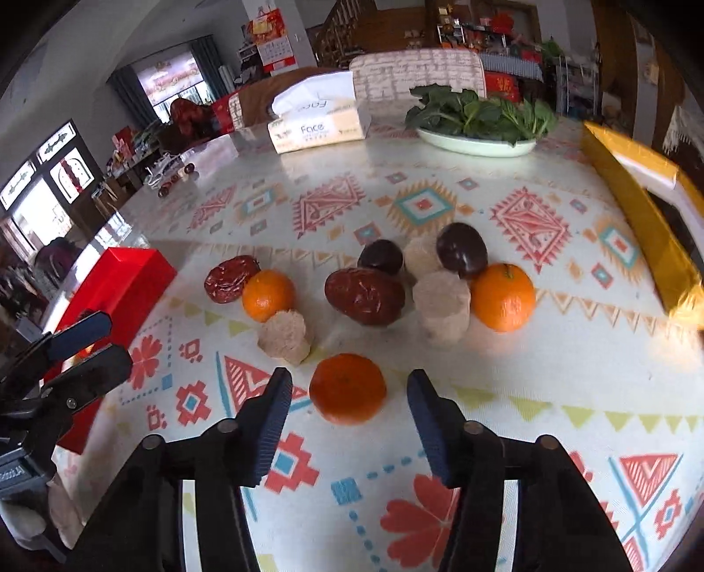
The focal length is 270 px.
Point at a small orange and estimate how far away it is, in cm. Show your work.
Position in the image: (269, 292)
Edge pixels: (242, 306), (292, 282)
Size in the image = sqrt((292 - 242)^2 + (306 - 282)^2) = 55 px
Actual size: about 3.4 cm
Depth = focal length * actual size / size in the image = 270 * 3.4 / 55 = 16.7 cm
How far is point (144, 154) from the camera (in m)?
2.46
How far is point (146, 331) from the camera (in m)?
0.20
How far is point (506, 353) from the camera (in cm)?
12.2
